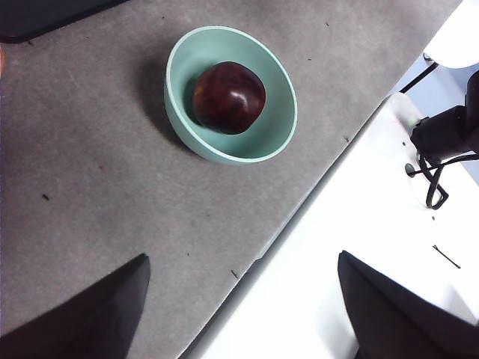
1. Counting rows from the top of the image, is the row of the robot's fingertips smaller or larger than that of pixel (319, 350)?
The row number is smaller for the robot's fingertips.
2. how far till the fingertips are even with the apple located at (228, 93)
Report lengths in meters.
0.177 meters ahead.
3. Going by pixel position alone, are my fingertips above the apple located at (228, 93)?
No.
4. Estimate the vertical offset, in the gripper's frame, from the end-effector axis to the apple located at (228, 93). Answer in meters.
The gripper should go 0.040 meters up.
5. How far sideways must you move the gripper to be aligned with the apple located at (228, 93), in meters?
For the apple located at (228, 93): 0.014 meters left.
